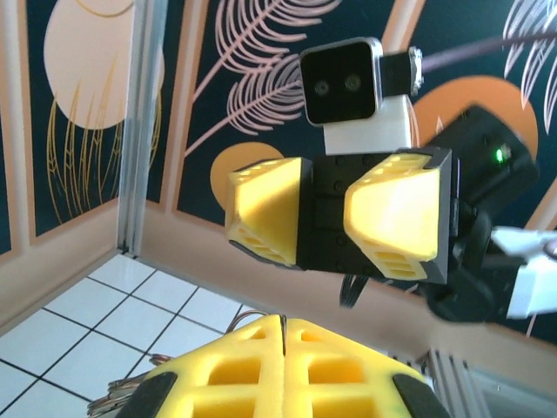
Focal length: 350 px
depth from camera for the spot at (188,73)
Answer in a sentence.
The depth of the spot at (188,73) is 66 centimetres.
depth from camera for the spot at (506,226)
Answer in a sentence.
The depth of the spot at (506,226) is 62 centimetres.
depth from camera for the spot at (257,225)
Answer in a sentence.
The depth of the spot at (257,225) is 15 centimetres.
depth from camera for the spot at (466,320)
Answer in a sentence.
The depth of the spot at (466,320) is 26 centimetres.
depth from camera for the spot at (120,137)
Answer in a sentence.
The depth of the spot at (120,137) is 69 centimetres.
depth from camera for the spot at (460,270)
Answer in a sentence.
The depth of the spot at (460,270) is 25 centimetres.
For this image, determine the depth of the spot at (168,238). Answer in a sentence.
Seen from the camera, the spot at (168,238) lies at a depth of 81 centimetres.
